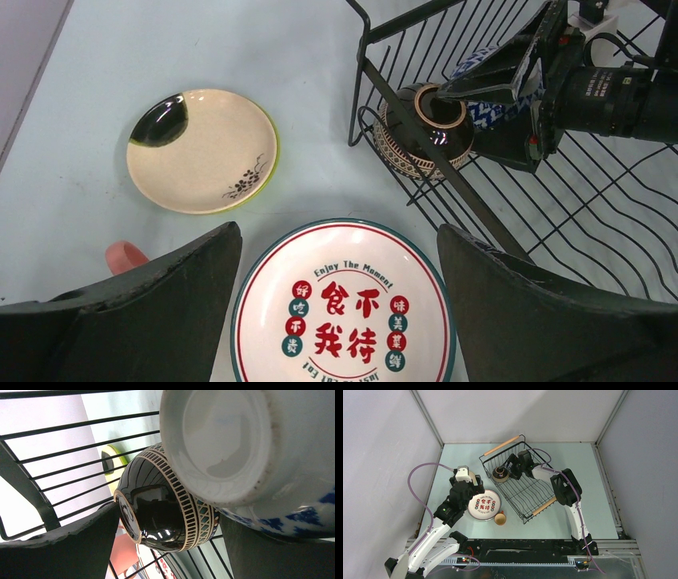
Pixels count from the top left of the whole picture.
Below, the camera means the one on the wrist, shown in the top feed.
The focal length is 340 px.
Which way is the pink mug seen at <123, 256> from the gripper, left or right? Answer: My answer: left.
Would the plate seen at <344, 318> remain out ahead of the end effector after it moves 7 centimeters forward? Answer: nope
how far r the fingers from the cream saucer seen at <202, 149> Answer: Something like 28.2 centimeters.
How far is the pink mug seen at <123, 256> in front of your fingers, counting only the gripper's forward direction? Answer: That'd be 4.4 centimeters.
